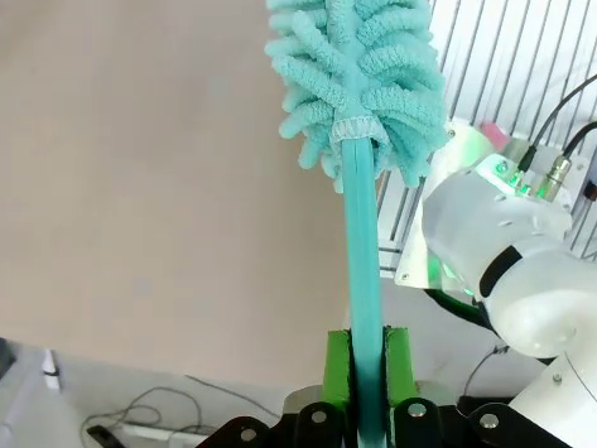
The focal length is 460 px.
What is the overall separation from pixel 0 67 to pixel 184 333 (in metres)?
0.34

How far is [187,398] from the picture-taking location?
168.9 centimetres

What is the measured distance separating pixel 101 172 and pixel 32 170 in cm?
7.7

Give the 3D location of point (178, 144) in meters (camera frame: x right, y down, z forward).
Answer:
(-0.107, -0.070, 0.396)

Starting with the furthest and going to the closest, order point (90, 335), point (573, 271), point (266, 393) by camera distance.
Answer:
point (266, 393) → point (90, 335) → point (573, 271)

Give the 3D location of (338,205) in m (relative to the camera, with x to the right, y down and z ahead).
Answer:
(0.038, -0.018, 0.428)

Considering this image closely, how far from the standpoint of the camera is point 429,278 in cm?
61.4

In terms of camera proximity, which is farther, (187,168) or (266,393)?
(266,393)

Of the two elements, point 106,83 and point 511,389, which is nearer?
point 106,83

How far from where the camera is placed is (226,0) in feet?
1.12

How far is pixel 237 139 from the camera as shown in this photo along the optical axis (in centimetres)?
39.6

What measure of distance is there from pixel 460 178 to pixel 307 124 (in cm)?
44.0

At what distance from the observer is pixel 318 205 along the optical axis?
16.82 inches

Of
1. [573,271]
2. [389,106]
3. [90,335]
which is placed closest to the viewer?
[389,106]

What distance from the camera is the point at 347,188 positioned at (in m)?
0.13

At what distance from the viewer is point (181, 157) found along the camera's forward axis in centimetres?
40.1

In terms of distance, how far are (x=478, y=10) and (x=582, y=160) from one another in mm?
255

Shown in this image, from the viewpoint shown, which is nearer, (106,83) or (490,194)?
(106,83)

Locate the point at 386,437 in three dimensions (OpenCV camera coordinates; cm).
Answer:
(2.5, 6.2, 12.2)

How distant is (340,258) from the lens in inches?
17.85

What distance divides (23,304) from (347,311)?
377 mm

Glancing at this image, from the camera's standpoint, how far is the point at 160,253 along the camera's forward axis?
1.453ft

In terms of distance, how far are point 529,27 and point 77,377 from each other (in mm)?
1904
